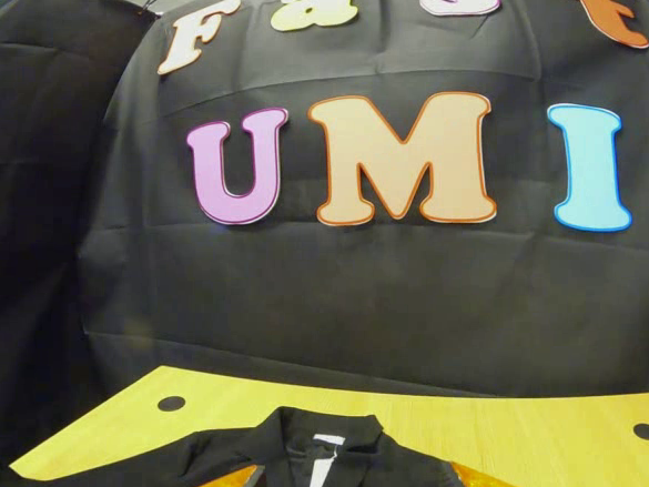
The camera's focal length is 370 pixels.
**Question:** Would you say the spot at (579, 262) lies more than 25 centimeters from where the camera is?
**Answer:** Yes

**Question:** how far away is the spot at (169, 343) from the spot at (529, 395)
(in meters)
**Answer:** The distance is about 0.939 meters.

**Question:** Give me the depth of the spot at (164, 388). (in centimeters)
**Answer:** The depth is 64.4 centimeters.

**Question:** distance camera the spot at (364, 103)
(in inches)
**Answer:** I'd estimate 28.4 inches.

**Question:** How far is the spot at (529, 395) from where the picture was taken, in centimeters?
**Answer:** It's roughly 60.3 centimeters from the lens.

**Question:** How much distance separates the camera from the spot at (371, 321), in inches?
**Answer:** The spot at (371, 321) sits about 29.1 inches away.

